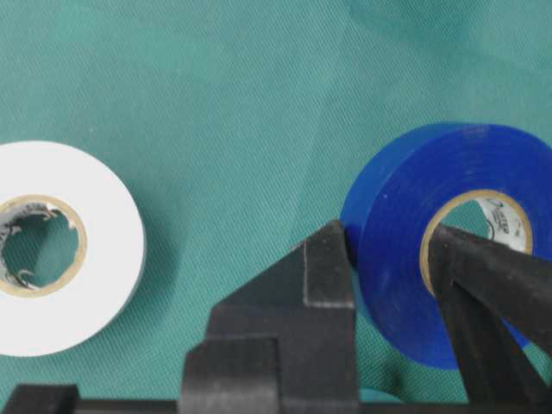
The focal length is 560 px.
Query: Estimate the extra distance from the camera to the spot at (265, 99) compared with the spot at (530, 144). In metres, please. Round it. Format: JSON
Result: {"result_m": 0.09}
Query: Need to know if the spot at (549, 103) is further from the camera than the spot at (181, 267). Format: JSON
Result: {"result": true}
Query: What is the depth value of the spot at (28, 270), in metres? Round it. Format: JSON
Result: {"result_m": 0.21}
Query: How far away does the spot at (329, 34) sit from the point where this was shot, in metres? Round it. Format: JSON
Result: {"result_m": 0.25}
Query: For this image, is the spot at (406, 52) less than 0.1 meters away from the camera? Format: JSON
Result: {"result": false}
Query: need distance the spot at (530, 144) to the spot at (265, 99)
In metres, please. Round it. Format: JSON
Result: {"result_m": 0.12}
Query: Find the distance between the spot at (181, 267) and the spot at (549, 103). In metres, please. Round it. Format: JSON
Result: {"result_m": 0.18}
